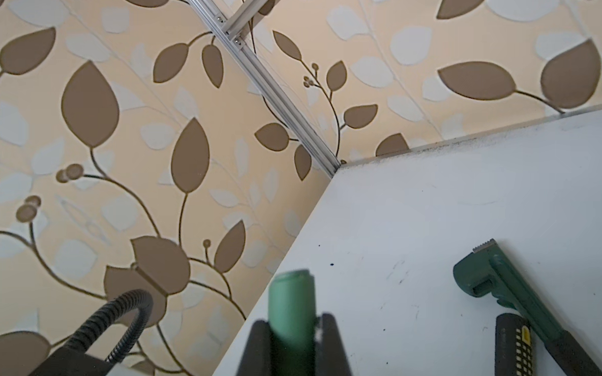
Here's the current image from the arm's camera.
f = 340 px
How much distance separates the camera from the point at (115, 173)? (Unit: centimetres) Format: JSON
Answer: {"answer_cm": 63}
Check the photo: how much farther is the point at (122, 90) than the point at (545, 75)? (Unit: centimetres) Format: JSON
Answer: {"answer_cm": 16}
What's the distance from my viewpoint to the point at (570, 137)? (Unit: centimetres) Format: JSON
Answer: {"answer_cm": 46}
